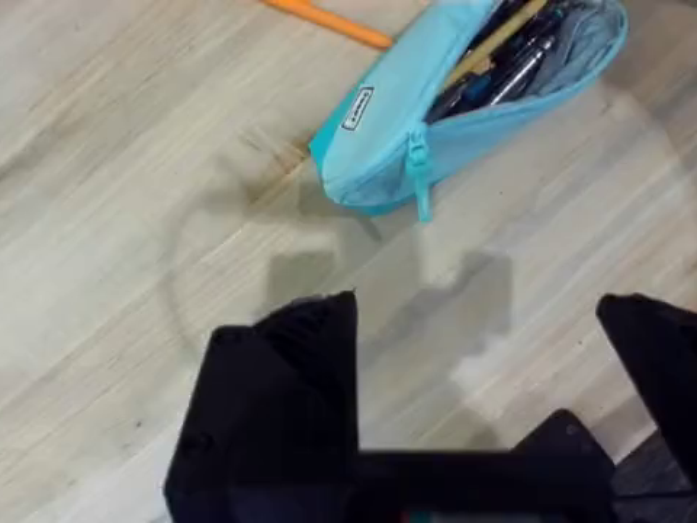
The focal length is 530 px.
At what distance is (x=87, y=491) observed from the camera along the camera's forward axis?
0.410 meters

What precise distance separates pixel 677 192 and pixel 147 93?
0.428 m

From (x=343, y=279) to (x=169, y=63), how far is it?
0.684 ft

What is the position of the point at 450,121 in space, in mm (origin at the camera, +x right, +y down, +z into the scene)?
(62, -85, 320)

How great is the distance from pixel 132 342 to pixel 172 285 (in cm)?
5.3

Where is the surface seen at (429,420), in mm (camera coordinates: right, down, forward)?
(66, 129, 426)

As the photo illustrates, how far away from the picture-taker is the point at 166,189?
40.3cm

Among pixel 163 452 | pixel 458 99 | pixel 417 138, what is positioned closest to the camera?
pixel 417 138

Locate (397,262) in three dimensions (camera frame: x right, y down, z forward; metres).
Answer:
(0.039, 0.001, 0.418)

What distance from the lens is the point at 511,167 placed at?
42.1 cm

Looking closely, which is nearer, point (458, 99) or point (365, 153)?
point (365, 153)

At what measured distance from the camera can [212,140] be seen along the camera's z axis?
0.404m

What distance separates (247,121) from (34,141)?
6.16 inches

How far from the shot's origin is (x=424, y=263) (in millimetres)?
420

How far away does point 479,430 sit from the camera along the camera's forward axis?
43.0 cm

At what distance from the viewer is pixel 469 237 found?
421mm

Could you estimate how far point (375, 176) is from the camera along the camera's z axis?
347mm

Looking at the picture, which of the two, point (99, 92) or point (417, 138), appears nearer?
point (417, 138)

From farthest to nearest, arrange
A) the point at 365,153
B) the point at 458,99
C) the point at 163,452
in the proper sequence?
the point at 163,452 → the point at 458,99 → the point at 365,153

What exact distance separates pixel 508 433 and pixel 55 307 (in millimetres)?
369

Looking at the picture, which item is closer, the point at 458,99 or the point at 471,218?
the point at 458,99

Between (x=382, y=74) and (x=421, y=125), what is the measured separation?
61 mm

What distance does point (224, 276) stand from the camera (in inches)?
16.12
